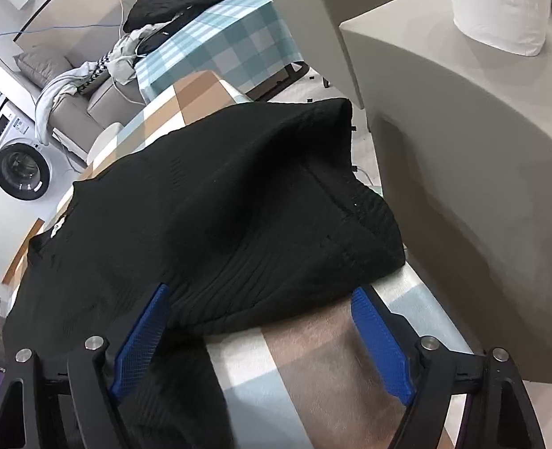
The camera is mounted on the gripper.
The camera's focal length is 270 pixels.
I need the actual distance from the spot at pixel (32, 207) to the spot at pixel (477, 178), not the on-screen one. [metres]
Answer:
Roughly 2.496 m in a straight line.
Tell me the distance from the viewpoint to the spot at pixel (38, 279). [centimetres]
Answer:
29.6 cm or so.
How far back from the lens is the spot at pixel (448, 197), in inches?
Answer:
Depth: 8.5 in.
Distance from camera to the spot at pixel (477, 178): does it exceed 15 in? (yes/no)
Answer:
no
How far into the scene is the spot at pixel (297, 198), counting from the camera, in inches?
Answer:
That's 7.1 in.
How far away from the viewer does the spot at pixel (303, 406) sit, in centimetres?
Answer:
11.9 cm, roughly.
